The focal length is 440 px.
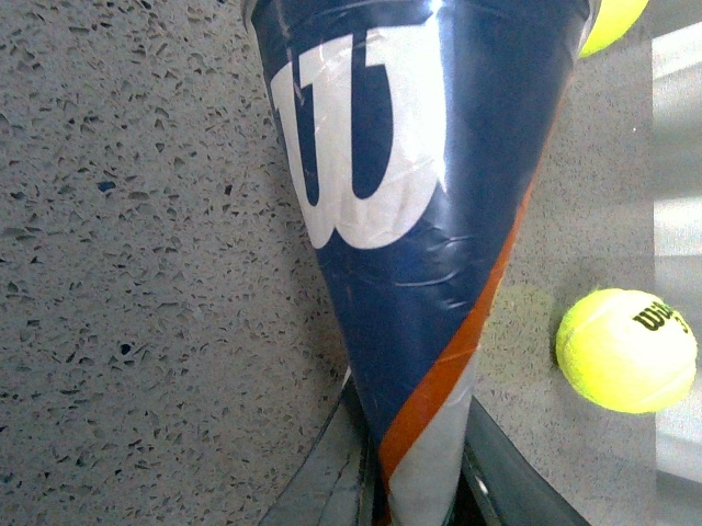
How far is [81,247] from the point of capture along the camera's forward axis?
105mm

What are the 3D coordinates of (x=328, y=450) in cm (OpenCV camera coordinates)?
(-0.4, 2.8, 6.8)

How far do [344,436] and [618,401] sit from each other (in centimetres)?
21.3

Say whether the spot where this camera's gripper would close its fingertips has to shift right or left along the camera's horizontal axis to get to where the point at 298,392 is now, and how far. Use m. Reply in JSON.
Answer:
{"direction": "left", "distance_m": 0.025}

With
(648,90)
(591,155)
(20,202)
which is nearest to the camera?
(20,202)

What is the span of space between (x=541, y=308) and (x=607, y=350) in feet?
0.126

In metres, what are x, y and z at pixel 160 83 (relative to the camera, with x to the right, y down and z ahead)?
(-0.052, -0.050, 0.117)

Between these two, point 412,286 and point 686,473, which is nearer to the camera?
point 412,286

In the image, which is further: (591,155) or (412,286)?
(591,155)

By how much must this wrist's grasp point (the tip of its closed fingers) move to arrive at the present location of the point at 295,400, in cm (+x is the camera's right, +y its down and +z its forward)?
(-2.6, 2.0, 4.1)

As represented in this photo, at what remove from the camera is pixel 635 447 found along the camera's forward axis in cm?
33.3

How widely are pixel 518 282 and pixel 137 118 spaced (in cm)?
19.2

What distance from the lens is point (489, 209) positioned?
0.060 metres

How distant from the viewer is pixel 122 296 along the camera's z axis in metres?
0.110

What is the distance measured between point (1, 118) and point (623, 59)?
1.314 ft

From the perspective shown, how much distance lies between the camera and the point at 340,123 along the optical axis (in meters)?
0.062

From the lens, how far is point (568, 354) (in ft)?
0.797

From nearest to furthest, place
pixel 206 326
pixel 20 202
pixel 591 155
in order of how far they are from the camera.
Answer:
pixel 20 202
pixel 206 326
pixel 591 155

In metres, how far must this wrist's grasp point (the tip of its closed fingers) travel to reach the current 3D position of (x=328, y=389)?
0.055

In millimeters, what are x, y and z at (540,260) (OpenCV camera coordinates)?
(107, -5, 246)

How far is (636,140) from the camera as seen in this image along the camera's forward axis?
1.152ft

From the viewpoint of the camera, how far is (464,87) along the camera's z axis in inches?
2.23

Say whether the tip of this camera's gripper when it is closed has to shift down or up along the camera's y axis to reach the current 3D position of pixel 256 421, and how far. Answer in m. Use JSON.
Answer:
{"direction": "down", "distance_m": 0.024}

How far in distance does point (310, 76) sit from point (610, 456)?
1.125 ft

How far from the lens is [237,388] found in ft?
0.424

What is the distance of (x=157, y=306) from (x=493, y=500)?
9.3 centimetres

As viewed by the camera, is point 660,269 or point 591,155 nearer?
point 591,155
